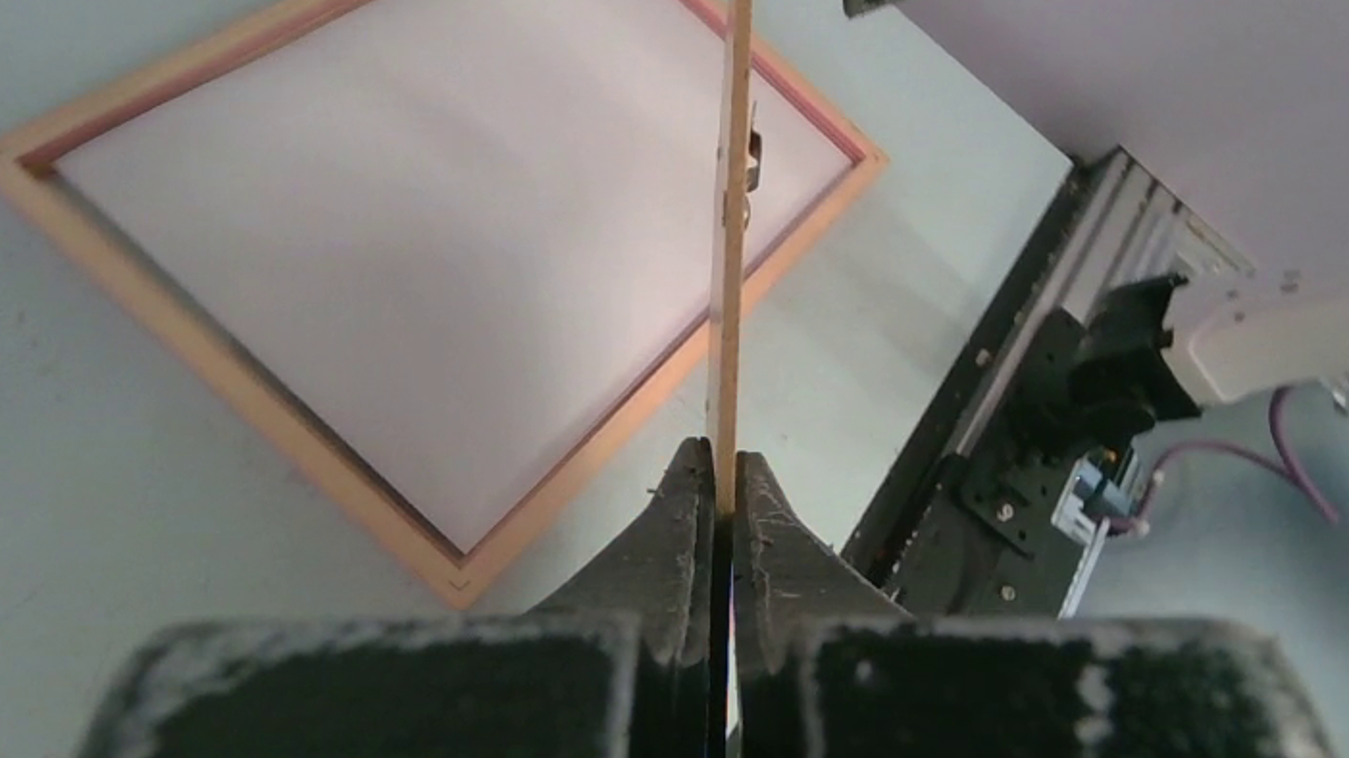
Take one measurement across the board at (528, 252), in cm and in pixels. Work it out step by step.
Real size ≈ 34.3 cm
Edge pixels: (267, 10), (673, 387)
Size in pixels = √((673 - 267)² + (387 - 10)²) = 554 px
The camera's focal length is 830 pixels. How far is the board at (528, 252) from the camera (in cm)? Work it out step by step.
Depth = focal length · real size / size in pixels = 830 · 34.3 / 554 = 51.4 cm
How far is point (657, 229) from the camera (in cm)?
55.9
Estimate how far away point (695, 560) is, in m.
0.092
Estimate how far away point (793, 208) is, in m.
0.605
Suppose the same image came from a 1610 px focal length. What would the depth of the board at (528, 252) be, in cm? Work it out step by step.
Depth = focal length · real size / size in pixels = 1610 · 34.3 / 554 = 99.7 cm
